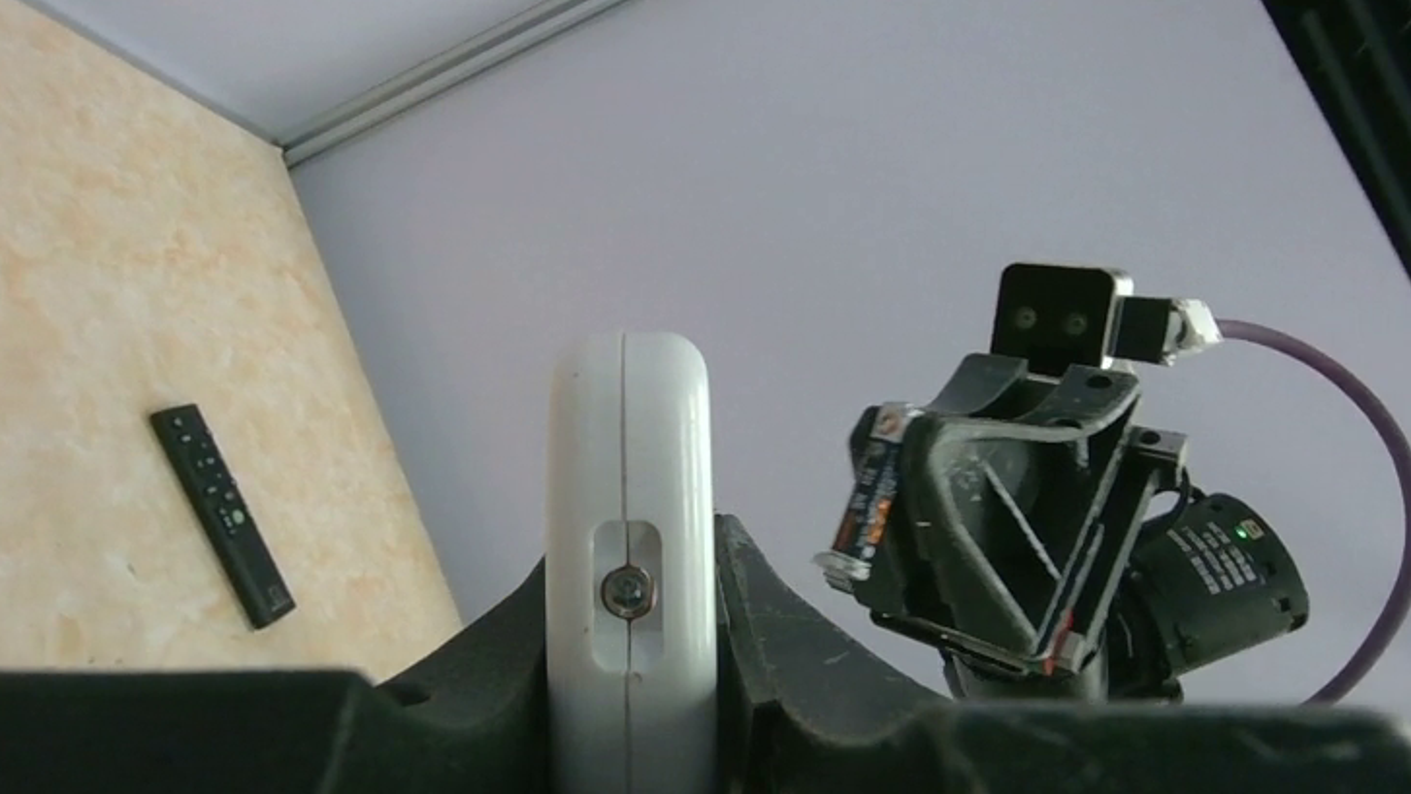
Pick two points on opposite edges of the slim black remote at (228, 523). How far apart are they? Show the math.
Real size ≈ 14.9 cm
Opposite edges: (171, 409), (276, 619)
Apparent size = √((276 - 171)² + (619 - 409)²) = 235 px
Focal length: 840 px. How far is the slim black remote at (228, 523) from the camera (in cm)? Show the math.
Depth = focal length · real size / apparent size = 840 · 14.9 / 235 = 53.3 cm
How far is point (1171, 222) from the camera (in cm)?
78.7
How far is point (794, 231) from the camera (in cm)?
84.2
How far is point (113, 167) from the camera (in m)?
0.59
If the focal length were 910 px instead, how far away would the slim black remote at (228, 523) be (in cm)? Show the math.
Depth = focal length · real size / apparent size = 910 · 14.9 / 235 = 57.7 cm
